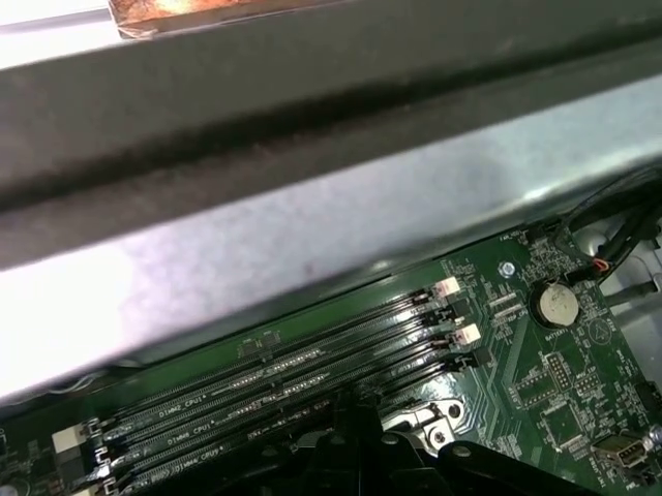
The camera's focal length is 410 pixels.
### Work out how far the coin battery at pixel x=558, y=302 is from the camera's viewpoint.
Roughly 189 millimetres.

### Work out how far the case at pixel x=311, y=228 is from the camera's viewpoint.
Roughly 26 millimetres.

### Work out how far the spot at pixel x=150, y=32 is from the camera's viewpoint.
Roughly 213 millimetres.

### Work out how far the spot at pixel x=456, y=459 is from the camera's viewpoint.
Roughly 91 millimetres.

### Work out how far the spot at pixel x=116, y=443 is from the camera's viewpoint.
Roughly 147 millimetres.

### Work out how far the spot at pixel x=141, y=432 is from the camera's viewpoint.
Roughly 152 millimetres.

